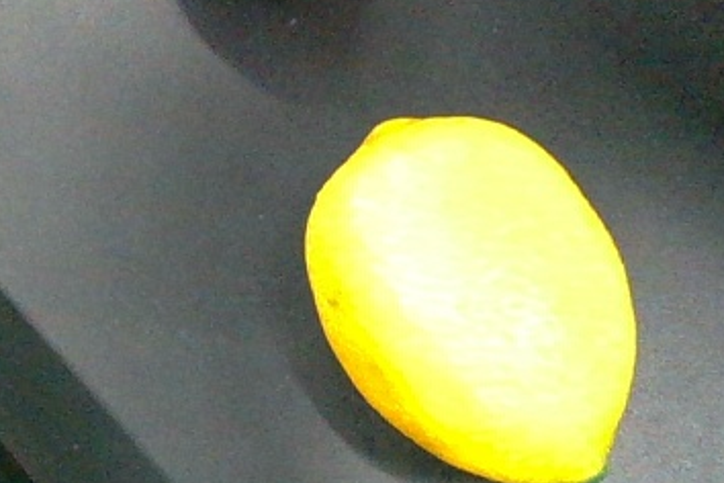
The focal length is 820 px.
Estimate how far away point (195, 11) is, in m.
0.245
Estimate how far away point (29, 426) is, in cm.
21.3
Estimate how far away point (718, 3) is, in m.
0.224
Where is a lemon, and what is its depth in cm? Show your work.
Position in the image: (469, 279)
Endpoints: (470, 117), (470, 471)
Span in pixels = 471 − 117 = 354 px
True span ≈ 7.3 cm
Depth = focal length × true span / span in pixels = 820 × 7.3 / 354 = 16.9 cm
